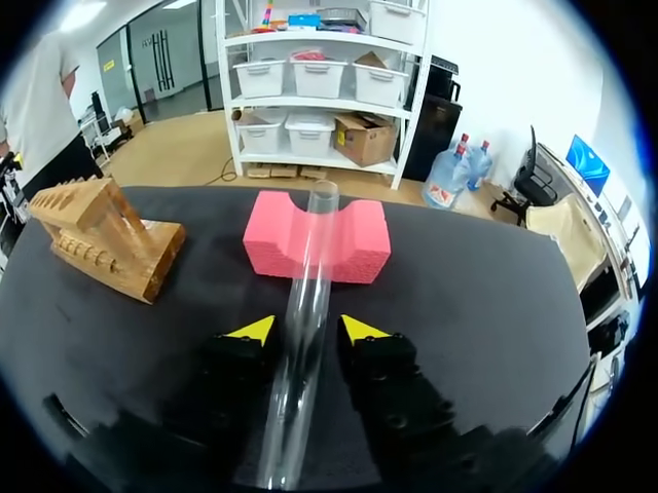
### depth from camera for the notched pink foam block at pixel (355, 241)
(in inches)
4.6 in

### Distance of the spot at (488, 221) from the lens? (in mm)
198 mm

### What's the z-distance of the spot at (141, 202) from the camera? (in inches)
7.3 in

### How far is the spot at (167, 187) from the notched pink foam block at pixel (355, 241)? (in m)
0.221 m

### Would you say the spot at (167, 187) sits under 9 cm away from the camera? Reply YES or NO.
NO

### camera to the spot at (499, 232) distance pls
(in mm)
187 mm

